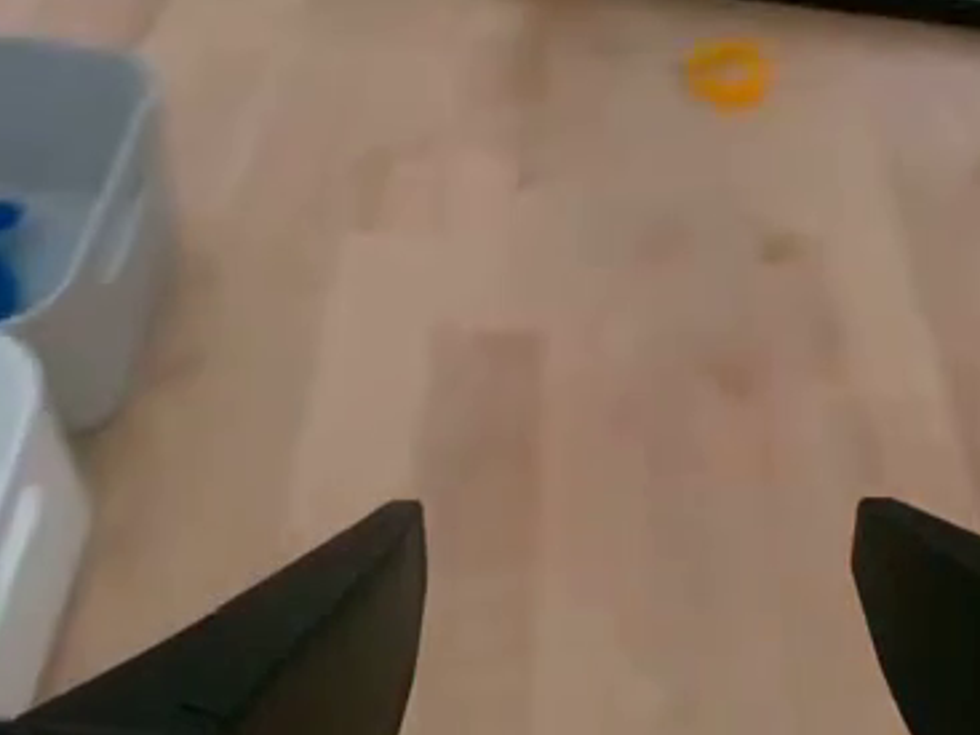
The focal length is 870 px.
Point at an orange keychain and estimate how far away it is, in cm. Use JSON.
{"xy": [724, 62], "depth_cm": 50.7}
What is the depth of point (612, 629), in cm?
31.0
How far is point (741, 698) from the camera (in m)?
0.302
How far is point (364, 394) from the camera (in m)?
0.351
